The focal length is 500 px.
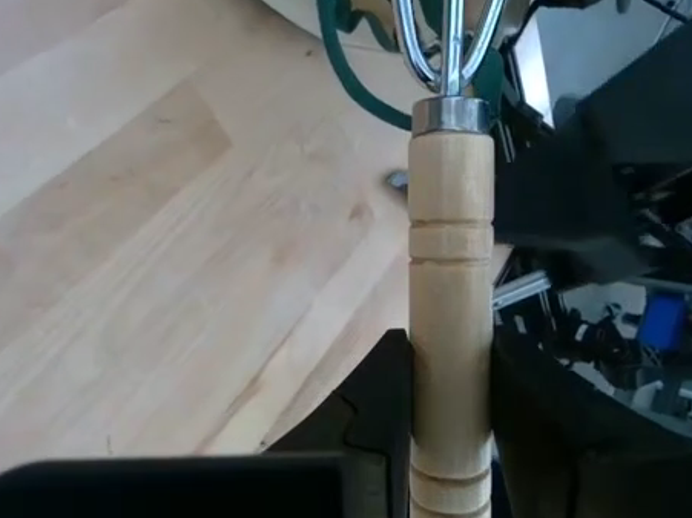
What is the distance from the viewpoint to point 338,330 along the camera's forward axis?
433 millimetres

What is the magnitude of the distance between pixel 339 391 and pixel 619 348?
2.642 ft

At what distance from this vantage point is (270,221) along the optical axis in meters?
0.362

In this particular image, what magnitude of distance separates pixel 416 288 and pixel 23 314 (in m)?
0.241

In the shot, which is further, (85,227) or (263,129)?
(263,129)

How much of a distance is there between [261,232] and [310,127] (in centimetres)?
8.7

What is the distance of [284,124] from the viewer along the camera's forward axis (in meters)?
0.356

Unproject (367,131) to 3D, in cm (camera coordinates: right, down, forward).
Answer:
(1.9, -10.8, 42.0)

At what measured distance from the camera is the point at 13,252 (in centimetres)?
25.3

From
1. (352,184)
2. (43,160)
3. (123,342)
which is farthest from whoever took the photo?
(352,184)

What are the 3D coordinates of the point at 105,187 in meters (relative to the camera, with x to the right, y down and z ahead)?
(-0.127, -0.038, 0.277)

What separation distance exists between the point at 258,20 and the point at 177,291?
181mm

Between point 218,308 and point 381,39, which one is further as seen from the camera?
point 218,308

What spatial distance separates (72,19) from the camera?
25.3 centimetres

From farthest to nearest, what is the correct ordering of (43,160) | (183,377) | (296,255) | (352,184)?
(352,184) > (296,255) > (183,377) > (43,160)

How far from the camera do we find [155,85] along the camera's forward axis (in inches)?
11.32

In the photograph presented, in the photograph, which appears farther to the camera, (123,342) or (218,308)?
(218,308)

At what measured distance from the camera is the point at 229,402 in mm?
361

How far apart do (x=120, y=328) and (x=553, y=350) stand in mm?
715

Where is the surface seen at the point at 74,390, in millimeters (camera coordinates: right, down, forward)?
(-147, 71, 284)

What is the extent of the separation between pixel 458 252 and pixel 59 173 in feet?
0.791

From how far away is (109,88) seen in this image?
271 mm

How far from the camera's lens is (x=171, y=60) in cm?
29.1
